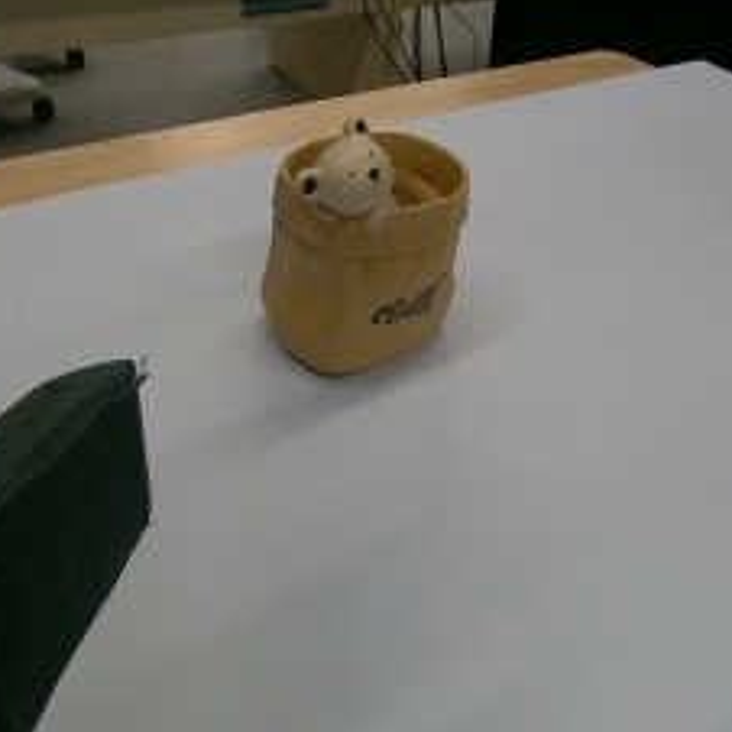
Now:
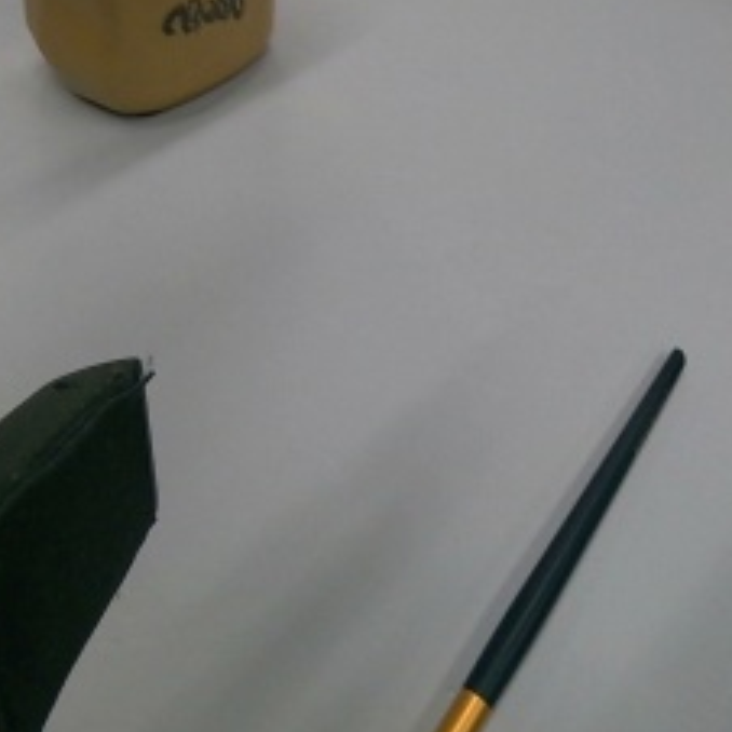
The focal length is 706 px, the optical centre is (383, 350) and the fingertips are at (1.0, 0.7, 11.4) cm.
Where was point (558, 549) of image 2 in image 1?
out of view
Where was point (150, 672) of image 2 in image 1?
out of view
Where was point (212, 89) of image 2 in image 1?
[396, 359]
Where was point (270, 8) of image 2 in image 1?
[449, 301]
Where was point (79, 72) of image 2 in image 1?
[297, 340]
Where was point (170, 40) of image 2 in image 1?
[375, 327]
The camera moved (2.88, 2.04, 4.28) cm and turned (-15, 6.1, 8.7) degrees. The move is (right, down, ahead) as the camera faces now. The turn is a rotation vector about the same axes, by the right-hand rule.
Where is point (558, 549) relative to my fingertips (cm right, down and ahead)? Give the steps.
In image 1: out of view, so can't triangulate
Estimated depth: about 16.4 cm
Right of the camera = (x - centre x) * depth / focal length = (558 - 383) * 16.4 / 706 = 4.1 cm
Down from the camera = (y - centre y) * depth / focal length = (549 - 350) * 16.4 / 706 = 4.6 cm
Offset = (right, down, depth) - fingertips = (4.1, 4.6, 16.4) - (1.0, 0.7, 11.4) = (3.1, 3.9, 5.0) cm
Between the fingers? no
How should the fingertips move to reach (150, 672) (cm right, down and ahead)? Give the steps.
In image 1: out of view, so can't triangulate
Estimated depth: about 14.5 cm
Right of the camera = (x - centre x) * depth / focal length = (150 - 383) * 14.5 / 706 = -4.8 cm
Down from the camera = (y - centre y) * depth / focal length = (672 - 350) * 14.5 / 706 = 6.6 cm
Offset = (right, down, depth) - fingertips = (-4.8, 6.6, 14.5) - (1.0, 0.7, 11.4) = (-5.8, 5.9, 3.1) cm
Between the fingers? no
